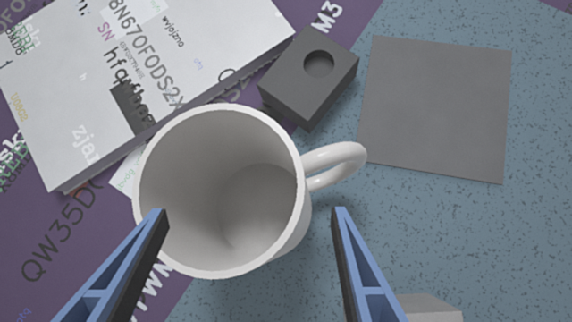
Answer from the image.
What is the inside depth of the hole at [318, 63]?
1.0 cm

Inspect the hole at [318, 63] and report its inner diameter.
2.3 cm

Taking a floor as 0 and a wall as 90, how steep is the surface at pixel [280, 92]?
0°

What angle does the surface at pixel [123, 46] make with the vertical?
90°

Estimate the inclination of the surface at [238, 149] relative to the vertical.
0°

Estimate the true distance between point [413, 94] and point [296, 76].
9.2 cm

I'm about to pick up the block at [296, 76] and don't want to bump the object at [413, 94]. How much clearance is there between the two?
0.8 cm

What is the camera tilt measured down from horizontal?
76°

